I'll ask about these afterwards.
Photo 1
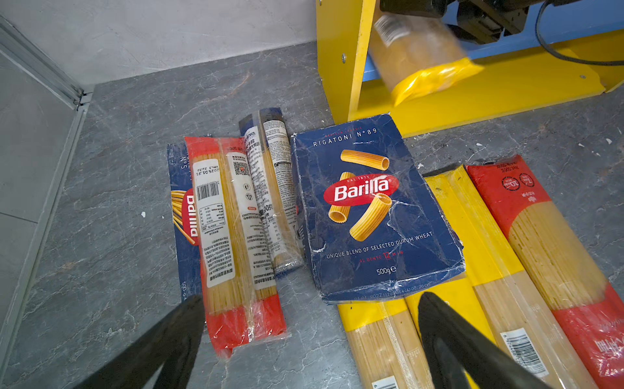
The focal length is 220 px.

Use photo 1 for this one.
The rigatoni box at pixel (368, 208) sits 17 centimeters from the gripper's fingertips.
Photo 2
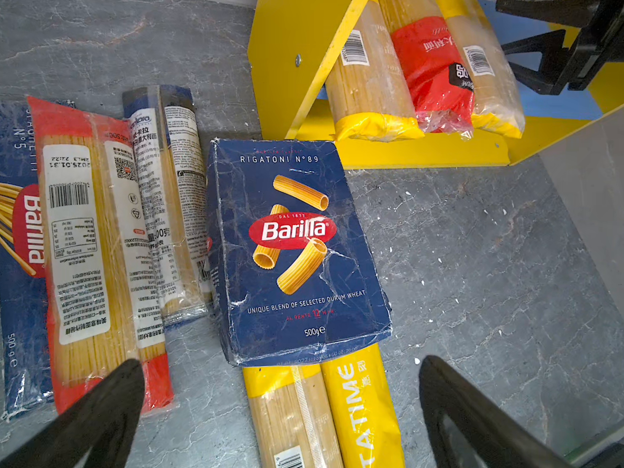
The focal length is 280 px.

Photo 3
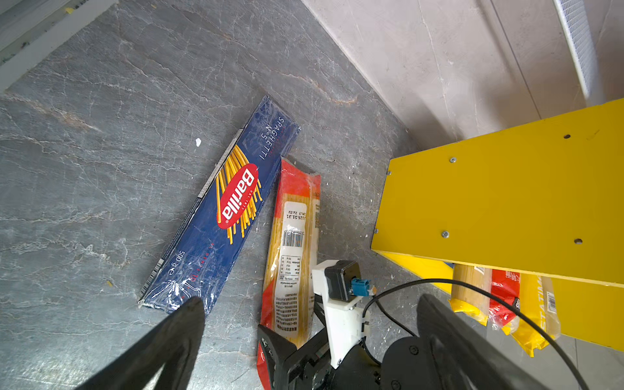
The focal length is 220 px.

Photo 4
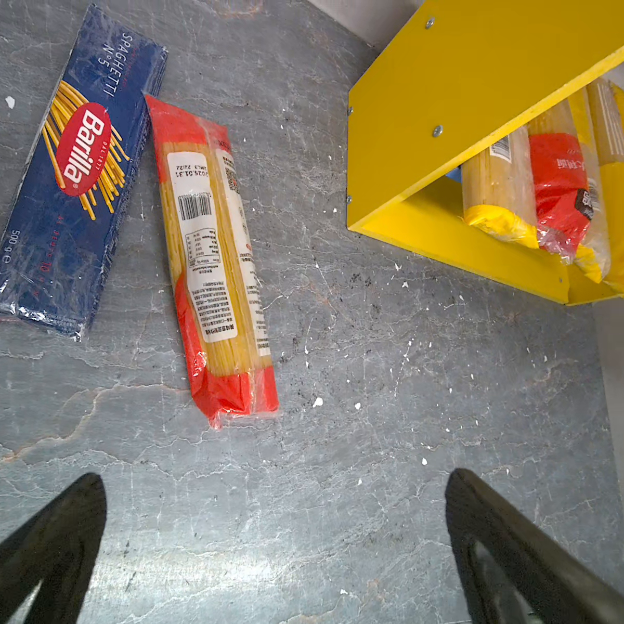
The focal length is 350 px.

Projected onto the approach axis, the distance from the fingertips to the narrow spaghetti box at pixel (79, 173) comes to 22 centimeters.
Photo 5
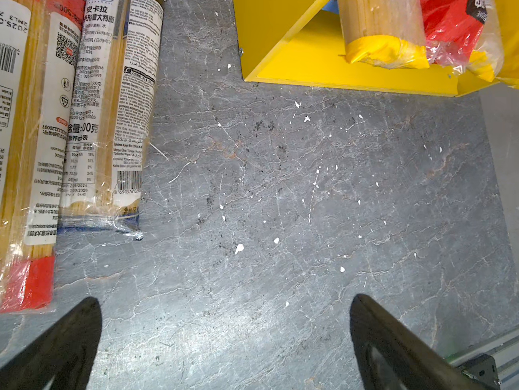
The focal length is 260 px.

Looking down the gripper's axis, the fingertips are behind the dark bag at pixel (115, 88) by 19 centimeters.
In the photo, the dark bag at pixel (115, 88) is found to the left of the gripper.
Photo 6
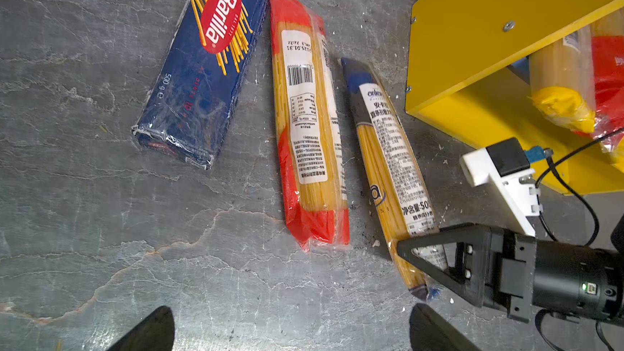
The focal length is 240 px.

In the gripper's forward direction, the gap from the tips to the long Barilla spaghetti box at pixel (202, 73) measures 18 centimeters.
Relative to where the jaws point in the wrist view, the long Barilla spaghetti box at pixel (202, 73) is 7 centimeters up.
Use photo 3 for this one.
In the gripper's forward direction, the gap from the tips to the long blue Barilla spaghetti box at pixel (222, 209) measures 16 centimeters.
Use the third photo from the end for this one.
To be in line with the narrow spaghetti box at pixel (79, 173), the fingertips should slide 15 centimeters to the left.
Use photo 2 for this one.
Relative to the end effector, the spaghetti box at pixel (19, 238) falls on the left.
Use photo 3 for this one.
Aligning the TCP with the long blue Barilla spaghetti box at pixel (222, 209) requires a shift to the left.
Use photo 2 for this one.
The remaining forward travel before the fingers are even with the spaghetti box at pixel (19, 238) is 15 centimeters.
